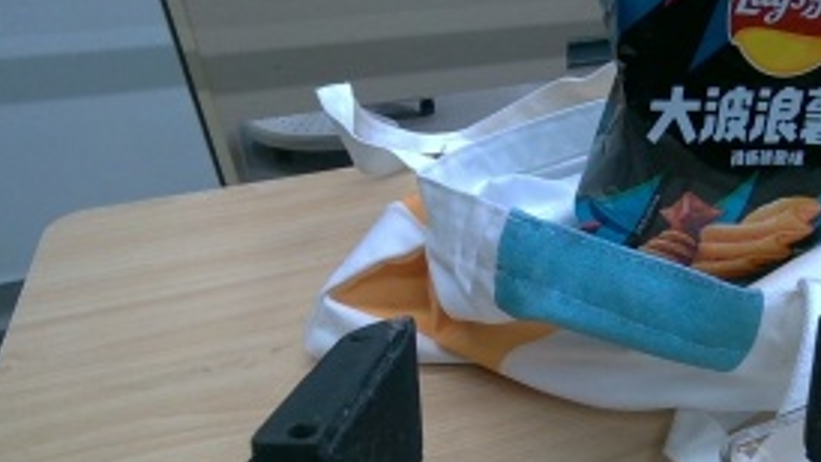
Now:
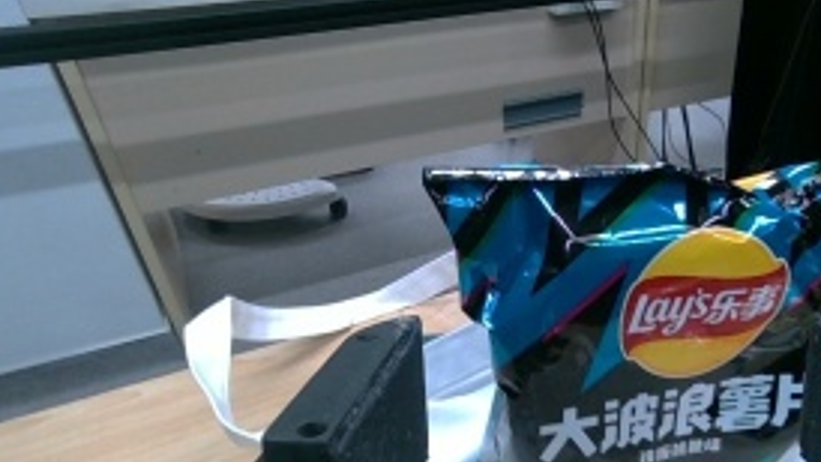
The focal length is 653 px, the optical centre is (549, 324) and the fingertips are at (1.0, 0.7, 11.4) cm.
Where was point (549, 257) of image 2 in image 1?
out of view
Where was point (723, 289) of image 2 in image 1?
out of view
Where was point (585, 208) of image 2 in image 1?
out of view
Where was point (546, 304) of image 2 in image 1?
out of view
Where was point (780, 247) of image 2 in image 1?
out of view
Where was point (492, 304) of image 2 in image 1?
out of view
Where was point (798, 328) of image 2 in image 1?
out of view
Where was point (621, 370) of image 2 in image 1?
[725, 54]
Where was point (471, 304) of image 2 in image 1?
out of view
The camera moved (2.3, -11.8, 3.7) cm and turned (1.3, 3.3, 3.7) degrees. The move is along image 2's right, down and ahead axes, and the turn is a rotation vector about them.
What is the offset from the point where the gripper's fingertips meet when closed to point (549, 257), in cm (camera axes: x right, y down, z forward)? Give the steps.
In image 1: out of view, so can't triangulate
Depth by eye ≈ 19.8 cm
Right of the camera = (x - centre x) · depth / focal length = (549 - 549) · 19.8 / 653 = 0.0 cm
Down from the camera = (y - centre y) · depth / focal length = (257 - 324) · 19.8 / 653 = -2.0 cm
Offset = (right, down, depth) - fingertips = (0.0, -2.0, 19.8) - (1.0, 0.7, 11.4) = (-1.0, -2.7, 8.4) cm
Would closing now pinch that exact spot? no
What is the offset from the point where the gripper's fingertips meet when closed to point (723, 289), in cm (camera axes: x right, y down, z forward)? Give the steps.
In image 1: out of view, so can't triangulate
Depth by eye ≈ 21.5 cm
Right of the camera = (x - centre x) · depth / focal length = (723 - 549) · 21.5 / 653 = 5.7 cm
Down from the camera = (y - centre y) · depth / focal length = (289 - 324) · 21.5 / 653 = -1.2 cm
Offset = (right, down, depth) - fingertips = (5.7, -1.2, 21.5) - (1.0, 0.7, 11.4) = (4.7, -1.9, 10.1) cm
Would closing now pinch that exact spot? no
